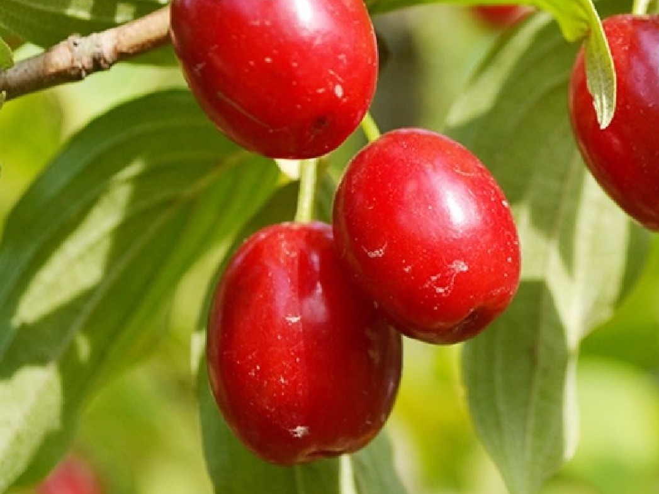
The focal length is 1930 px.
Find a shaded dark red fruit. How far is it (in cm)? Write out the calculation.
Position in the image: (299, 349)
Edges: (269, 226), (326, 455)
Apparent span = sqrt((326 - 269)**2 + (455 - 226)**2) = 236 px
Real span ~ 1.7 cm
Depth = focal length * real span / apparent span = 1930 * 1.7 / 236 = 13.9 cm
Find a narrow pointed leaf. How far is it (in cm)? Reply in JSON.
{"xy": [551, 260], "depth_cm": 17.0}
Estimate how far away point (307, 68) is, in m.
0.124
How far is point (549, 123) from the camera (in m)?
0.171
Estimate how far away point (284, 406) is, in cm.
13.4
